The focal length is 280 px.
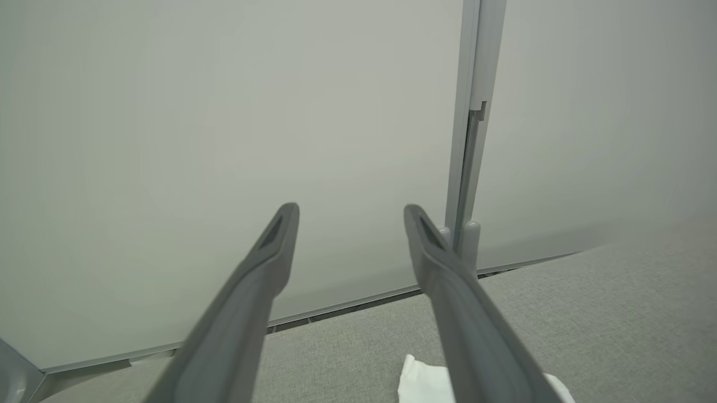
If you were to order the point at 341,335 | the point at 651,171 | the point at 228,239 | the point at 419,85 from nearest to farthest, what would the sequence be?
the point at 341,335
the point at 419,85
the point at 228,239
the point at 651,171

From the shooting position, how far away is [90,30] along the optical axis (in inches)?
12.86

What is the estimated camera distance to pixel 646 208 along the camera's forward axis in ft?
2.16

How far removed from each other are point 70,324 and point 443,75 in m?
0.83

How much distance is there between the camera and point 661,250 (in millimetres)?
340

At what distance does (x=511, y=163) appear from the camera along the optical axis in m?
0.53

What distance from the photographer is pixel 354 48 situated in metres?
0.39

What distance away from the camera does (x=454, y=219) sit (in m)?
0.57

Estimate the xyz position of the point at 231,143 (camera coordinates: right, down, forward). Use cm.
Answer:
(-19.7, -8.3, 42.5)

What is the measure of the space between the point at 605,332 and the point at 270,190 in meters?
0.47

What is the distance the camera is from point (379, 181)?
0.50 m

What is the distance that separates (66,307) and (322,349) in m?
0.57

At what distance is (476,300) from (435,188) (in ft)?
1.57

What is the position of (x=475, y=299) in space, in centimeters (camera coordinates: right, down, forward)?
(2.9, 2.5, 6.6)

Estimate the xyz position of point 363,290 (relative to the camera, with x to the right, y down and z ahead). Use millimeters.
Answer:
(14, 219, 625)

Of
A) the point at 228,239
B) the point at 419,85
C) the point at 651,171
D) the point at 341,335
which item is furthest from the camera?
the point at 651,171

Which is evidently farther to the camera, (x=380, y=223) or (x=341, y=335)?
(x=380, y=223)

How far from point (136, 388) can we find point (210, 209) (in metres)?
0.28

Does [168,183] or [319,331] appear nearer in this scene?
[319,331]

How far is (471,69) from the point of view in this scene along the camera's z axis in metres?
0.43

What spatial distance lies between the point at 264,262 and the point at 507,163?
0.56 m

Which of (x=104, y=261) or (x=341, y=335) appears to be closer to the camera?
(x=341, y=335)

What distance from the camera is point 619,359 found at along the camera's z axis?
0.735ft
